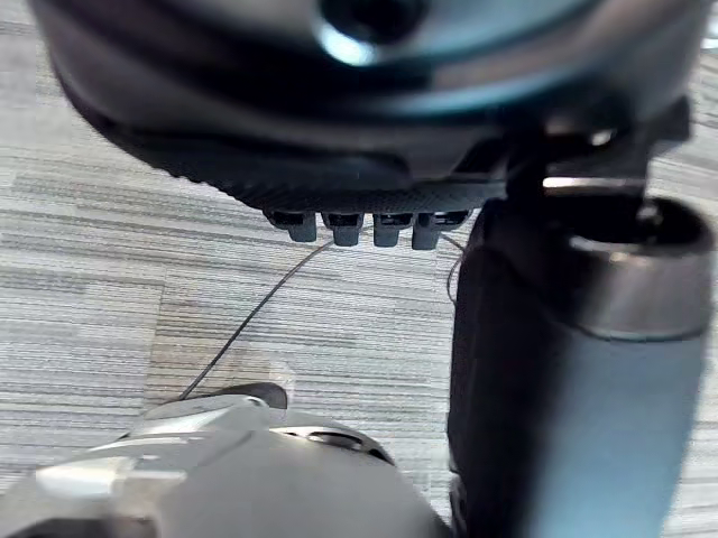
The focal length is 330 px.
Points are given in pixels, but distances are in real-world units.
Q: Compute the norm of the vector from point (100, 158) to point (84, 196). Use a full sentence.
A: In the real scene, point (100, 158) and point (84, 196) are separated by 64 millimeters, point to point.
Q: What's the distance to point (100, 158) from the camera position? Use a full sentence.
A: As far as I can tell, point (100, 158) is 512 millimeters from the camera.
Q: Point (320, 393) farther than point (355, 189) by? Use a full sentence.
A: Relative to the camera, point (320, 393) is deeper than point (355, 189) by 503 millimeters.
Q: the depth at point (454, 200)? Use a full sentence.
A: The depth of point (454, 200) is 63 millimeters.
Q: If you measured straight from point (532, 284) to point (320, 393) with a ruler, what would you get? Use a full sentence.
A: Taking depth into account, point (532, 284) and point (320, 393) are 565 millimeters apart.
Q: From this vantage point, how far off is point (141, 381)? Use a full sentence.
A: The picture puts point (141, 381) at a depth of 496 millimeters.
